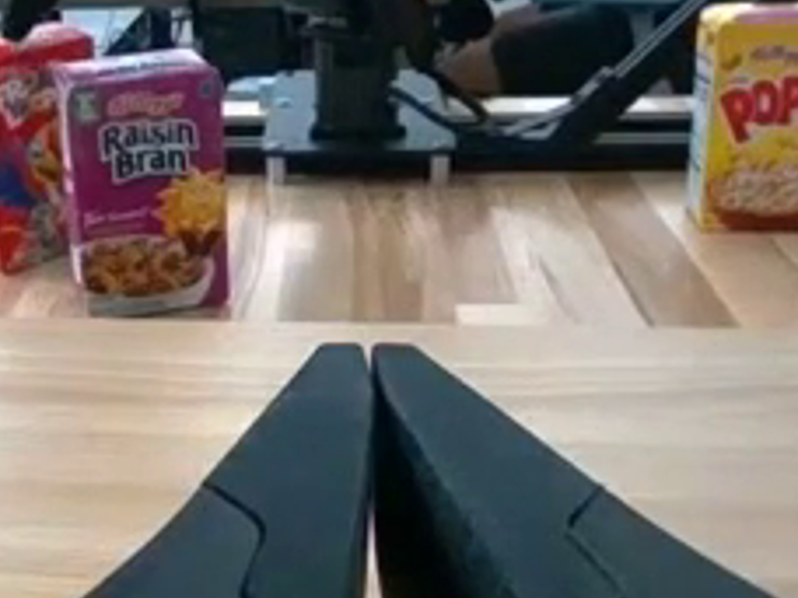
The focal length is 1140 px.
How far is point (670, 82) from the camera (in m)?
0.802
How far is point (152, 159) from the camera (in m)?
0.541
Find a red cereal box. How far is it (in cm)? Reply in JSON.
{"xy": [5, 138], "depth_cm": 58.8}
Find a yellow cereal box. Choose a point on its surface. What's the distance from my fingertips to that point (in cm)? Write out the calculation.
Where the fingertips would meet: at (379, 400), depth ≈ 11.0 cm
Yellow cereal box: at (775, 54), depth ≈ 60.6 cm
Ahead = object depth - fingertip depth = 60.6 - 11.0 = 49.6 cm
Right of the fingertips ≈ 25.8 cm
Down from the fingertips ≈ -9.9 cm
Distance = √(ahead² + right² + down²) = √(49.6² + 25.8² + (-9.9)²) = 56.8 cm
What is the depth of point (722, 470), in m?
0.343
